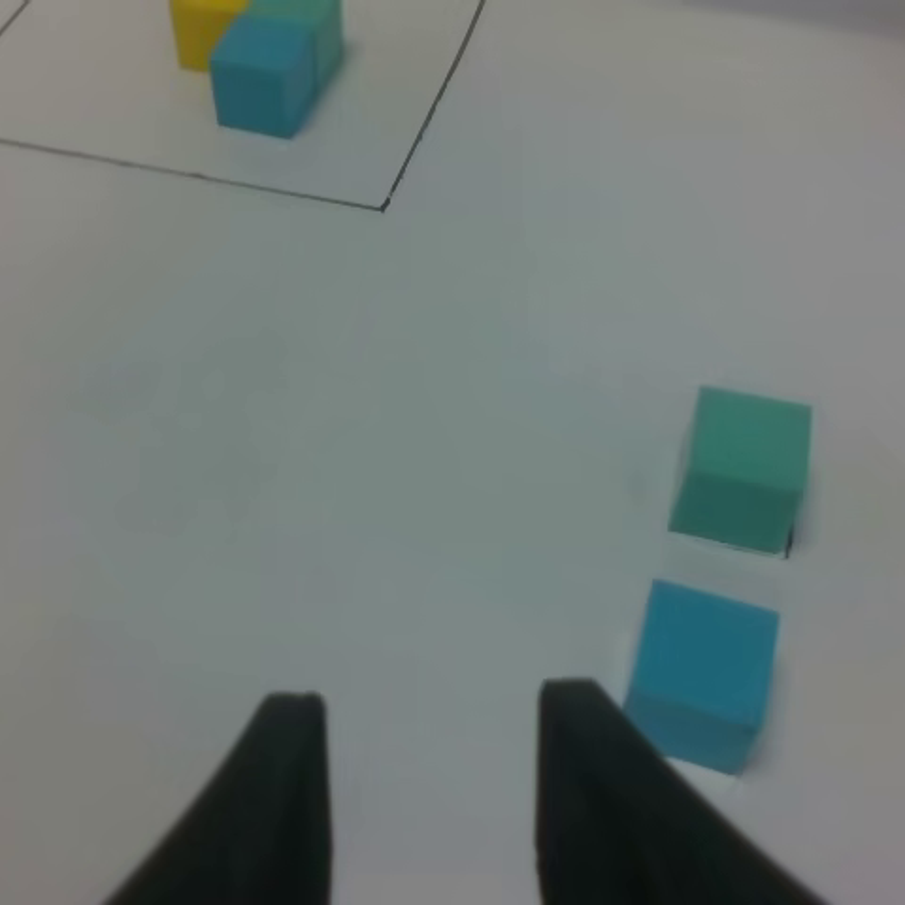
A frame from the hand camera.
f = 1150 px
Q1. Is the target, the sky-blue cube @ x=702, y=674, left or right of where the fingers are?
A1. Right.

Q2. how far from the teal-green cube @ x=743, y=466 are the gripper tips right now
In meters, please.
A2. 0.291 m.

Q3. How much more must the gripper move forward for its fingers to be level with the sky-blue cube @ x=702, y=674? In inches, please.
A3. 7.3 in.

